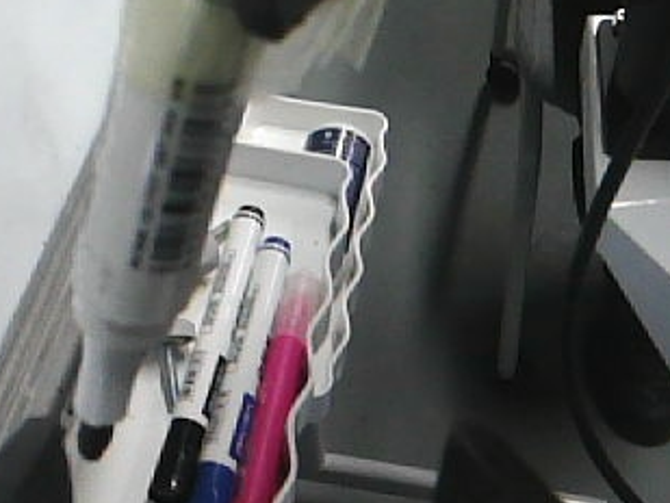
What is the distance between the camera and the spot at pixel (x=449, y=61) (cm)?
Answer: 156cm
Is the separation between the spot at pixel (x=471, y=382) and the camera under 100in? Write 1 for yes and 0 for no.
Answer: 1
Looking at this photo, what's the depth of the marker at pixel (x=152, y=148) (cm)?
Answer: 11cm
